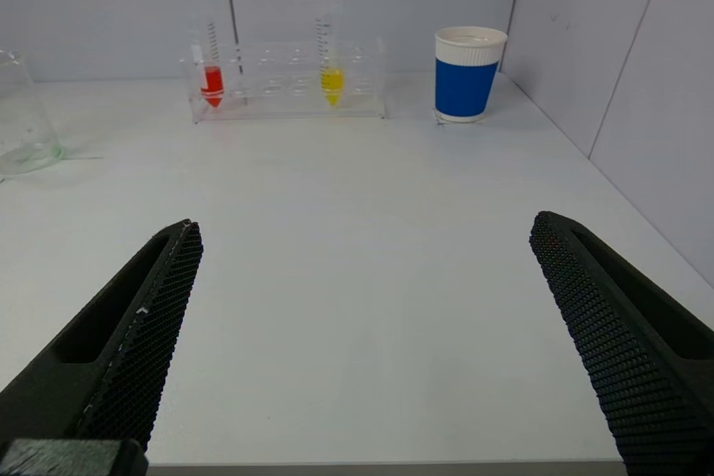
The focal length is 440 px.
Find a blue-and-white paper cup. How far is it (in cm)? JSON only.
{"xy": [468, 44], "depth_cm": 44.5}
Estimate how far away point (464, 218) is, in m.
0.362
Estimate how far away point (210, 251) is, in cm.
33.5
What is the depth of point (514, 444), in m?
0.213
